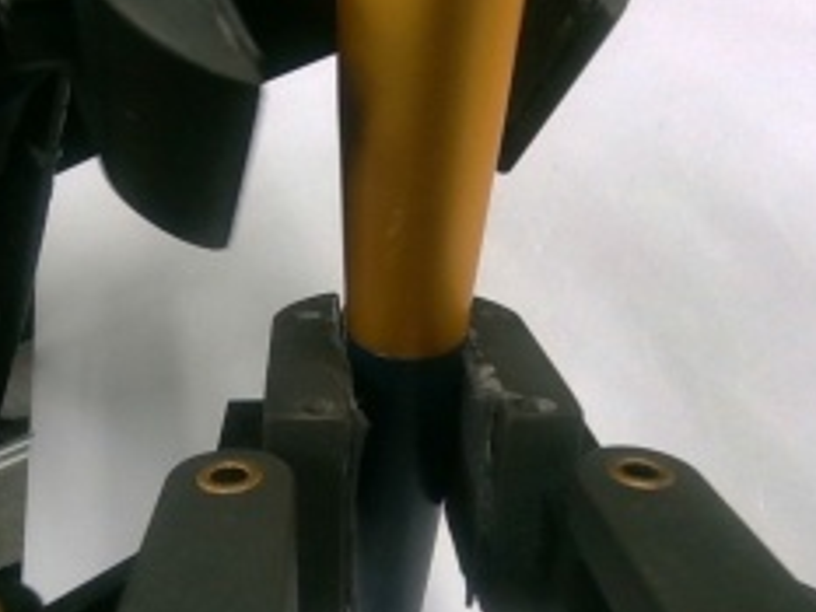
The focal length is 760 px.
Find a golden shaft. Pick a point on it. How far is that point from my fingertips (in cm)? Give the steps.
Where the fingertips would meet: at (395, 428), depth ~ 11.2 cm
Golden shaft: at (425, 15), depth ~ 6.4 cm
Ahead = object depth - fingertip depth = 6.4 - 11.2 = -4.8 cm
Right of the fingertips ~ -0.1 cm
Down from the fingertips ~ -3.8 cm
Total distance = sqrt(ahead**2 + right**2 + down**2) = sqrt((-4.8)**2 + (-0.1)**2 + (-3.8)**2) = 6.1 cm
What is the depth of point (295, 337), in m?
0.095
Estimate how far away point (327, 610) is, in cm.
8.1
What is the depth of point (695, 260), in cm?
24.1
